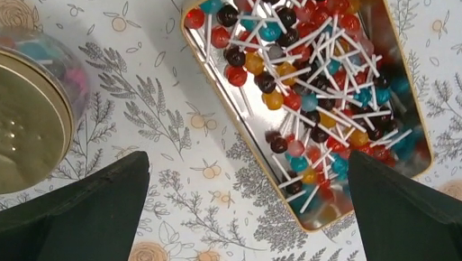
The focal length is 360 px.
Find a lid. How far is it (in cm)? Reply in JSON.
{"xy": [18, 125], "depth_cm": 18.3}
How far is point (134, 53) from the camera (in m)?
0.24
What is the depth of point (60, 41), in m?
0.23
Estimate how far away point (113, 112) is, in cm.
25.9
